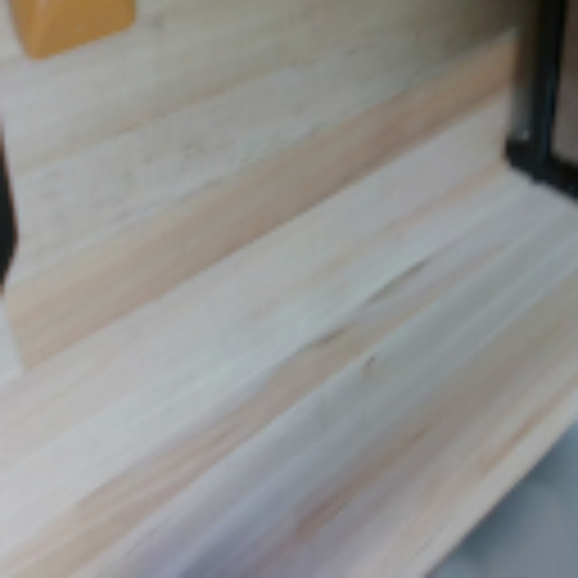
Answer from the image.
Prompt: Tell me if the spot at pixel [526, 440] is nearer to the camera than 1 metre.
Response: Yes

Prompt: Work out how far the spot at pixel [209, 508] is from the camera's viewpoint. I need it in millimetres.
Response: Somewhere near 380 millimetres.

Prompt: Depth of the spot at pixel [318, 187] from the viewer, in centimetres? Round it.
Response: 35 centimetres from the camera.

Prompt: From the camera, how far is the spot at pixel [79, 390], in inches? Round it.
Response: About 12 inches.

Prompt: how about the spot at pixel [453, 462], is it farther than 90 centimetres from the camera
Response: No

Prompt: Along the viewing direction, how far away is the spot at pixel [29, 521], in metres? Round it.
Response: It's 0.31 metres away.

